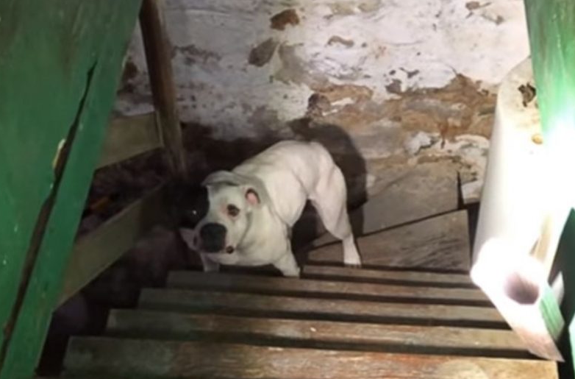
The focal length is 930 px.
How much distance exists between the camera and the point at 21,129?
1381 millimetres

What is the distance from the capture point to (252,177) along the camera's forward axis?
105 inches

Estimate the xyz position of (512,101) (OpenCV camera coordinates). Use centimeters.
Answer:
(57, -23, 238)

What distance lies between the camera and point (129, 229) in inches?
101

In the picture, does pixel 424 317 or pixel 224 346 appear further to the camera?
pixel 424 317

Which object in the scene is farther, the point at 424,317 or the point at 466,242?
the point at 466,242

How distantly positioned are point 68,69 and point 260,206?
3.57 ft

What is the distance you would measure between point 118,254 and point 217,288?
13.5 inches

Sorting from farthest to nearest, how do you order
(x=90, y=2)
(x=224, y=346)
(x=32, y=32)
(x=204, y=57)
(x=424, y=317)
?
(x=204, y=57)
(x=424, y=317)
(x=224, y=346)
(x=90, y=2)
(x=32, y=32)

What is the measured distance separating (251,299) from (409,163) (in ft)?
3.36

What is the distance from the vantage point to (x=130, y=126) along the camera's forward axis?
2528mm

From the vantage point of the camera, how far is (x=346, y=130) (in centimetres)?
312

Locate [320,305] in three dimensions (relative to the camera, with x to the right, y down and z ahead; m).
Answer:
(0.09, 0.30, 2.45)

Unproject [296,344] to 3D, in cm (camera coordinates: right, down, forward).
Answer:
(2, 37, 219)

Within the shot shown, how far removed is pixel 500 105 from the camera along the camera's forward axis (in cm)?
238

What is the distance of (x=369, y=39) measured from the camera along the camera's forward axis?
2775 mm

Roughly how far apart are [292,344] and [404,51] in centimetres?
106

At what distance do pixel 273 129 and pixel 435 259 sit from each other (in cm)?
72

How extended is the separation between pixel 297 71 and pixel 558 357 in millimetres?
1270

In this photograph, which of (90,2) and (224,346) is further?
(224,346)

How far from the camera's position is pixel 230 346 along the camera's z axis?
2.05 metres

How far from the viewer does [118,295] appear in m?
3.18

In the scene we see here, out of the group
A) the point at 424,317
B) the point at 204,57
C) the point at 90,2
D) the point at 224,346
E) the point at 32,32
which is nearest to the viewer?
the point at 32,32
